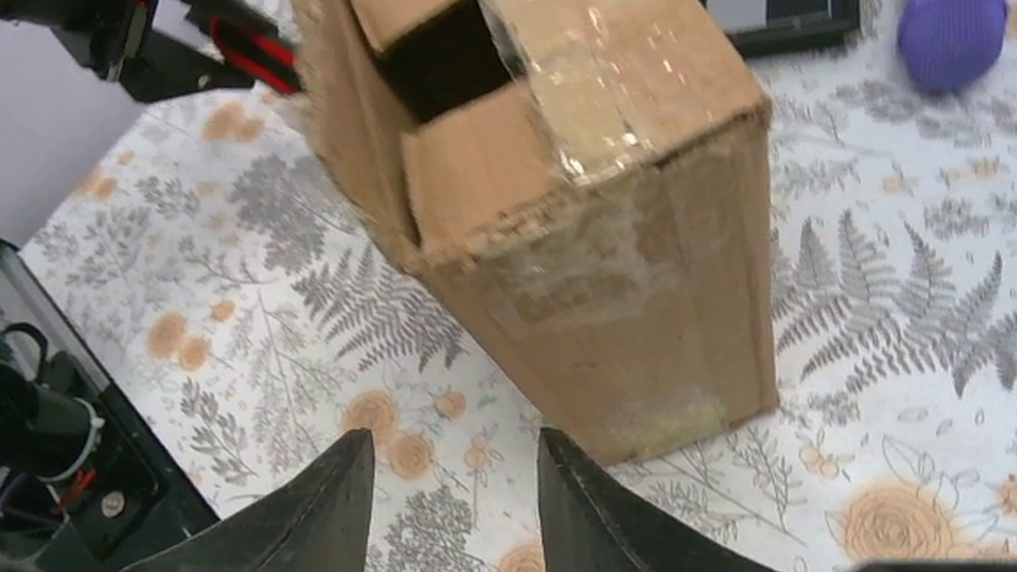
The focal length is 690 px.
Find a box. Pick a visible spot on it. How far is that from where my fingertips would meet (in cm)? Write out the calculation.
Where the fingertips would meet: at (455, 443), depth ≈ 14.9 cm
Box: at (556, 166), depth ≈ 18.6 cm
Ahead = object depth − fingertip depth = 18.6 − 14.9 = 3.7 cm
Right of the fingertips ≈ 2.7 cm
Down from the fingertips ≈ -7.0 cm
Straight-line distance = √(ahead² + right² + down²) = √(3.7² + 2.7² + (-7.0)²) = 8.4 cm
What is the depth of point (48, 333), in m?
0.617
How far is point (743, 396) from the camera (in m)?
0.316
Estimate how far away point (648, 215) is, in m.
0.190
